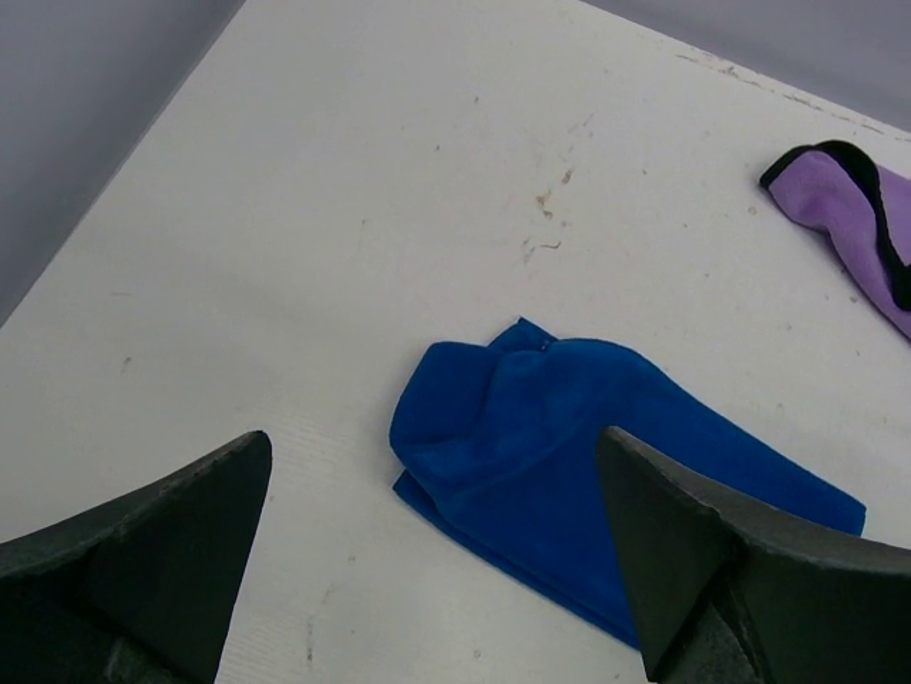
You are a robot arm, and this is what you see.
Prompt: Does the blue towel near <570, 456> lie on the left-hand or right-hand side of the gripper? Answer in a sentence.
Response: To reach the blue towel near <570, 456>, the hand has to go right.

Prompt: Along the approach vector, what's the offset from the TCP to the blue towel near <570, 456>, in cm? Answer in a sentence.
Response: The forward offset of the blue towel near <570, 456> from the gripper's fingertips along the gripper's axis is 10.9cm.

